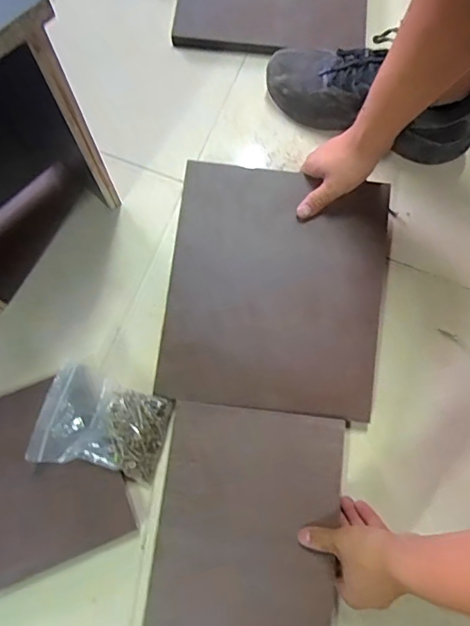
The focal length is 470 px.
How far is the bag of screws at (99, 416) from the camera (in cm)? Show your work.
Opposite edges: (40, 409), (162, 446)
Actual span ~ 14.6 cm
Span in the image = sqrt((162 - 40)**2 + (446 - 409)**2) = 127 px
Distance = focal length * actual span / span in the image = 470 * 14.6 / 127 = 54.0 cm
